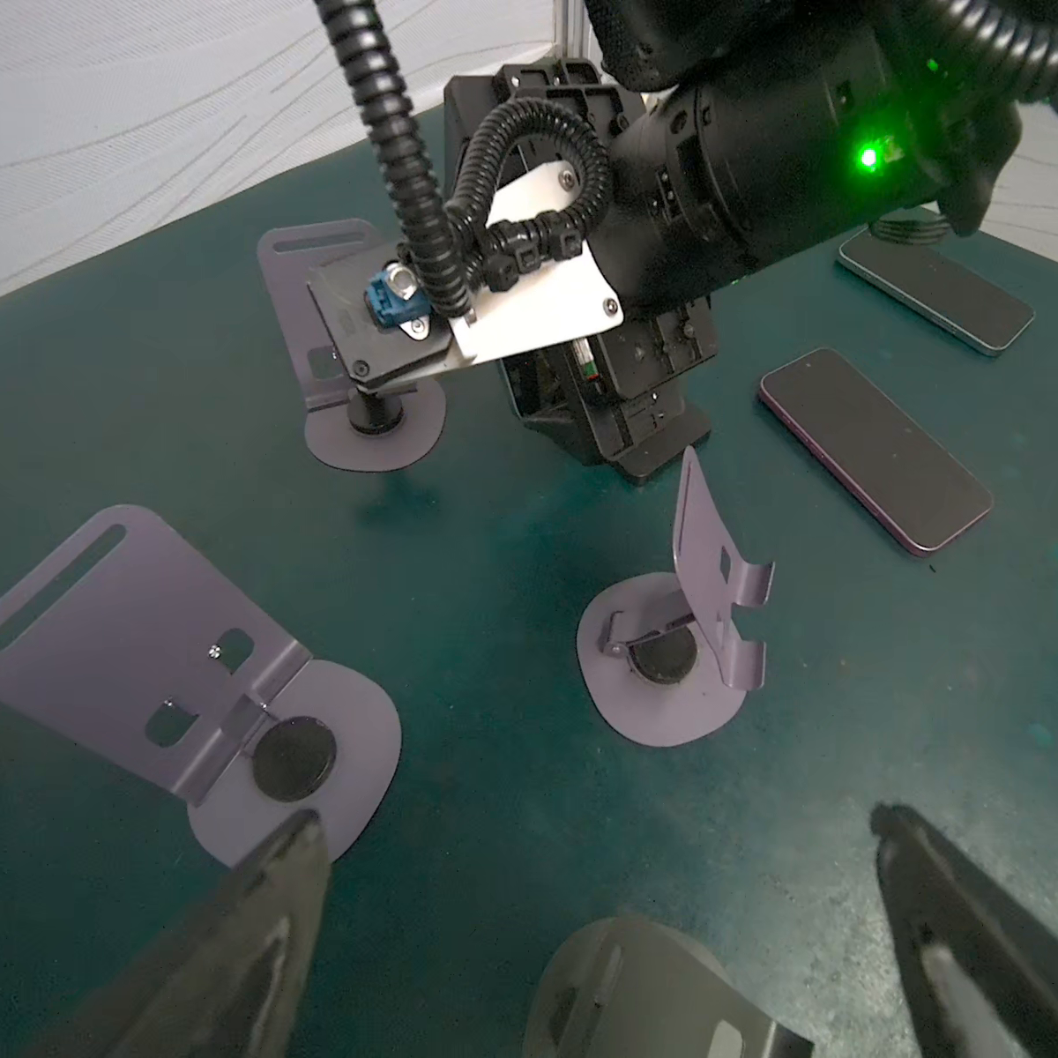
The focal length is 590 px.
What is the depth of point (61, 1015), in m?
0.21
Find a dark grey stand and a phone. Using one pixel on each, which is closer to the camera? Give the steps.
Dark grey stand: at (108, 648), depth ≈ 17.7 cm
Phone: at (924, 497), depth ≈ 35.5 cm
Compare the depths: 17.7 < 35.5
Answer: dark grey stand
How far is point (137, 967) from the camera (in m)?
0.06
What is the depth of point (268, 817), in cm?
24.5
